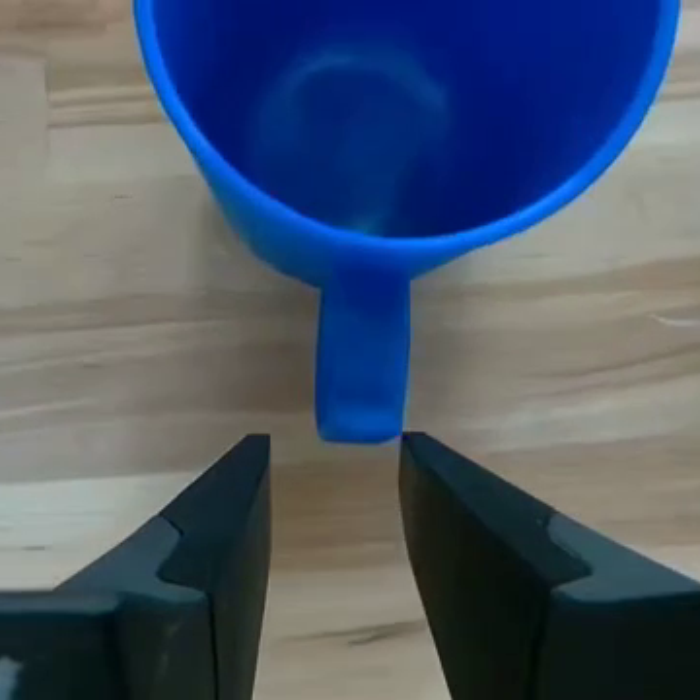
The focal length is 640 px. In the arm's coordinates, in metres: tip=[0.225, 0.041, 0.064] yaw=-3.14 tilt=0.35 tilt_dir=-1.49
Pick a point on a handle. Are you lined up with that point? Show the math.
Handle: at (362, 319)
Where the gripper would land: (340, 450)
Gap right in the image ~ 0.004 m
Gap up in the image ~ 0.025 m
Image right, in the arm's axes = (cos(yaw), sin(yaw)) = (cos(-3.14), sin(-3.14)) = (-1.000, -0.002)
Image up, in the arm's axes = (-sin(yaw), cos(yaw)) = (0.002, -1.000)
Move = gap right * image right + gap up * image up = 0.004 * (-1.000, -0.002) + 0.025 * (0.002, -1.000) = (-0.004, -0.025) m
Goal = tip + move = (0.225, 0.041) + (-0.004, -0.025) = (0.221, 0.016) m
Distance to move = sqrt((-0.004)**2 + (-0.025)**2) = 0.025 m
Lined up (within 0.02 m)? 0.025 >= 0.02, so no
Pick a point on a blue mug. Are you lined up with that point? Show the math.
Blue mug: at (397, 125)
Where the gripper would land: (340, 450)
Gap right in the image ~ 0.021 m
Gap up in the image ~ 0.087 m
Image right, in the arm's axes = (cos(yaw), sin(yaw)) = (cos(-3.14), sin(-3.14)) = (-1.000, -0.002)
Image up, in the arm's axes = (-sin(yaw), cos(yaw)) = (0.002, -1.000)
Move = gap right * image right + gap up * image up = 0.021 * (-1.000, -0.002) + 0.087 * (0.002, -1.000) = (-0.021, -0.087) m
Goal = tip + move = (0.225, 0.041) + (-0.021, -0.087) = (0.204, -0.046) m
Distance to move = sqrt((-0.021)**2 + (-0.087)**2) = 0.089 m
Lined up (within 0.02 m)? 0.089 >= 0.02, so no
